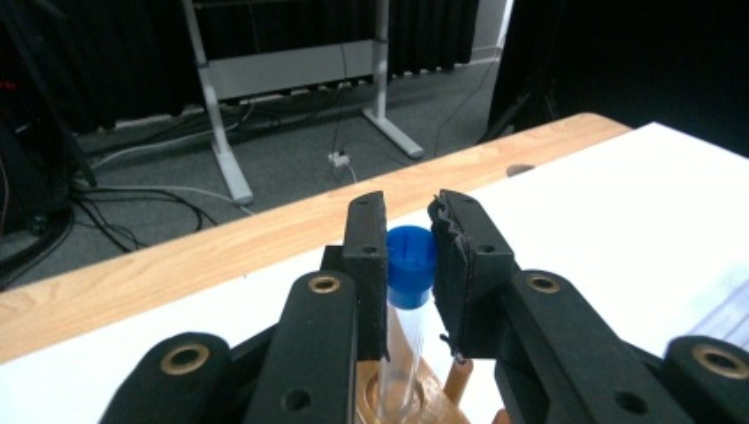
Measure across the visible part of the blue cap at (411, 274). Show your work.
Real size ≈ 2.0 cm
Endpoints: (411, 227), (411, 308)
Size in the image = 308 - 227 = 81 px
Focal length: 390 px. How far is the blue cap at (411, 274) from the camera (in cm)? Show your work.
Depth = focal length × real size / size in the image = 390 × 2.0 / 81 = 9.6 cm
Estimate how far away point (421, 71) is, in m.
2.429
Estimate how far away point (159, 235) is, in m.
1.264
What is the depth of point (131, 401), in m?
0.050
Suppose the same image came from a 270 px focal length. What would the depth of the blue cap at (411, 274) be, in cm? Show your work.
Depth = focal length × real size / size in the image = 270 × 2.0 / 81 = 6.7 cm
